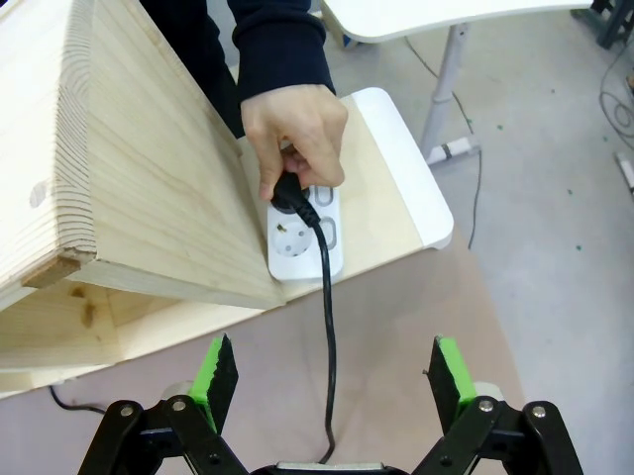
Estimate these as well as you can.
Please determine whether the spot at pixel (596, 188) is closer to the camera than the spot at pixel (32, 146). Return a boolean. -> false
Please determine whether the spot at pixel (541, 144) is closer to the camera than the spot at pixel (360, 414). Return a boolean. -> false
Please determine whether the spot at pixel (404, 453) is closer to the camera than the spot at pixel (559, 160). Return a boolean. -> true
Estimate how far from the lens the spot at pixel (622, 152) is. -> about 1.29 m
How much distance lies between the spot at pixel (622, 152) and the spot at pixel (559, 160), point to point? -> about 0.46 m
Let me check the distance from the spot at pixel (360, 414) to the spot at pixel (404, 453). -> about 0.07 m
Measure the straight-line distance from the spot at pixel (541, 144) to the spot at pixel (596, 188). -> about 0.34 m
